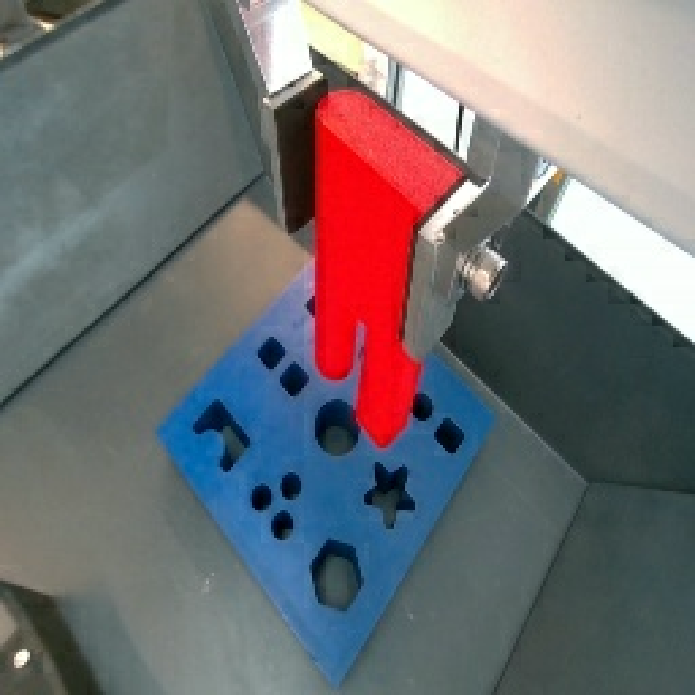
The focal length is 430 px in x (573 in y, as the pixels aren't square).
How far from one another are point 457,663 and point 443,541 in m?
0.078

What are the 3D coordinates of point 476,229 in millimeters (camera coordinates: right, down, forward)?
(32, -21, 100)

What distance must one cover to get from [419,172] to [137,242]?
47.3 centimetres

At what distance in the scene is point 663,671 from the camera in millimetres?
299

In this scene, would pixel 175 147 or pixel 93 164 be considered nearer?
pixel 93 164

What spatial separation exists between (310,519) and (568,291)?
27.5 cm

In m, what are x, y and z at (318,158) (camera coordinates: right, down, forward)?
(-0.007, -0.046, 0.137)

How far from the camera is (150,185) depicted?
20.07 inches

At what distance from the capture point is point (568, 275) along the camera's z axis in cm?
37.4

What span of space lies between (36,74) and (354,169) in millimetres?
491

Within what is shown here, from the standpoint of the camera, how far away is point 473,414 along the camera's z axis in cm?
40.5

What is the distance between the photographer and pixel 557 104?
0.211 ft

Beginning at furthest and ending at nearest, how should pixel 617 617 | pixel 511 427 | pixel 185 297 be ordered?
pixel 185 297 > pixel 511 427 > pixel 617 617

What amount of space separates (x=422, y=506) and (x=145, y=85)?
0.475 m

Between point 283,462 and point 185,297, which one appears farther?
point 185,297

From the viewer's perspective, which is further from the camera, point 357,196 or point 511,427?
point 511,427

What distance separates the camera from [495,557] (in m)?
0.402

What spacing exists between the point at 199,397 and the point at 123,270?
18.6 centimetres

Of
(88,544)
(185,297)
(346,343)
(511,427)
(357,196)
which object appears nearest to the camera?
(357,196)

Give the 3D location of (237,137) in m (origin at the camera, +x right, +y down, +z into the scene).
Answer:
(-0.136, -0.211, 0.563)

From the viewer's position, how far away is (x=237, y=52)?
0.531 metres

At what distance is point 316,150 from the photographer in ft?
0.451

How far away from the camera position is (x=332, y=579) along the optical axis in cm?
38.9
